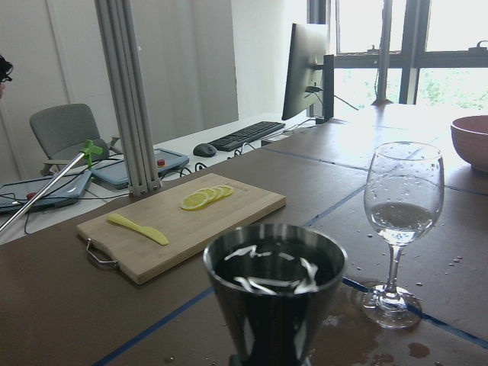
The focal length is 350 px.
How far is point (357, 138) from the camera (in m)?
1.102
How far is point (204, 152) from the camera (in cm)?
139.6
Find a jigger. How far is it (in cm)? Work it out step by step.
Position in the image: (273, 309)
Edge pixels: (216, 295), (333, 295)
Apparent span = 333 − 216 = 117 px
Actual span ≈ 6.4 cm
Depth = focal length × actual span / apparent span = 350 × 6.4 / 117 = 19.1 cm
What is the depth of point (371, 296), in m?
0.445
